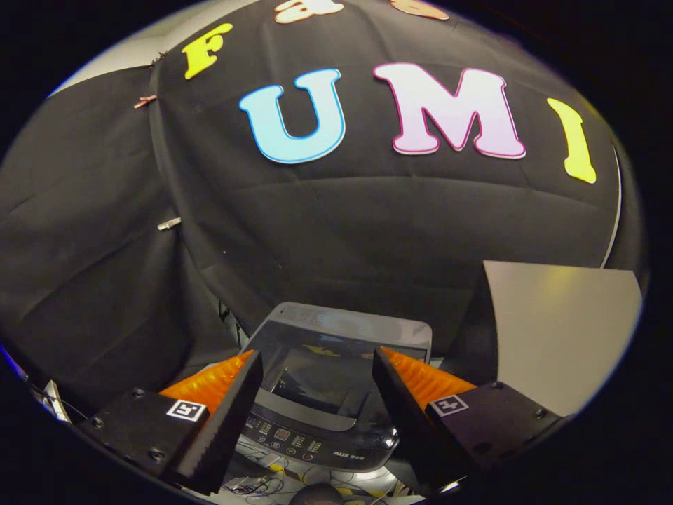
What's the z-distance of the black cloth wall at 354,231 from the camera? Reply in plain English. It may not be in the frame, in which case answer not visible.
Estimated at 686 mm.

Please tell me the depth of the surface at 141,273 as seen from the camera. Reply in plain English.
Maybe 697 mm.

Of the surface at 248,294 and the surface at 326,225, which has the smaller depth? Reply in plain English.
Should be the surface at 326,225.

